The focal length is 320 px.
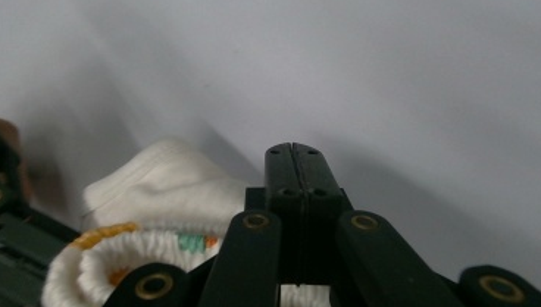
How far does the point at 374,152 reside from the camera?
0.381 ft

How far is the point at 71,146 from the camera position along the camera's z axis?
0.18 m

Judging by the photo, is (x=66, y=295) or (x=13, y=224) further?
(x=13, y=224)

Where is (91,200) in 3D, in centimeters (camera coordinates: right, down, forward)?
(-5.6, 1.5, 9.8)

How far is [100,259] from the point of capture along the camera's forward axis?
80 millimetres

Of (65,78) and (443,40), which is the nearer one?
(443,40)

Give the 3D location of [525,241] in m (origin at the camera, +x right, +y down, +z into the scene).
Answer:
(0.073, 0.025, 0.095)

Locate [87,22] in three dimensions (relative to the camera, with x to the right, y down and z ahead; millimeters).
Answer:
(-121, -87, 203)

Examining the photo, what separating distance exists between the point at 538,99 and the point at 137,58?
179mm

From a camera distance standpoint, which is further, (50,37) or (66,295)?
(50,37)

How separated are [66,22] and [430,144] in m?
0.24

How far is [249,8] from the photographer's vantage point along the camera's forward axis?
0.16m

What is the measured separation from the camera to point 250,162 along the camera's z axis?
5.25 inches

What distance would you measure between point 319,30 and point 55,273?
12.8cm

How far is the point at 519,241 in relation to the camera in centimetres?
9.5

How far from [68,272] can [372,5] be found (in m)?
0.14

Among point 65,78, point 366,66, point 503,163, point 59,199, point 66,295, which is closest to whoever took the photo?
point 66,295

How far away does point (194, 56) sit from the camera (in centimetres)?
16.1

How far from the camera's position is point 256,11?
6.07 inches

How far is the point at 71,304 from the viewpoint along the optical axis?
0.08 meters

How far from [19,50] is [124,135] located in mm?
144

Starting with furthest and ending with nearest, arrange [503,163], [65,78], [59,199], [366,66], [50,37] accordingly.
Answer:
1. [50,37]
2. [65,78]
3. [59,199]
4. [366,66]
5. [503,163]

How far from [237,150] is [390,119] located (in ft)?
0.20
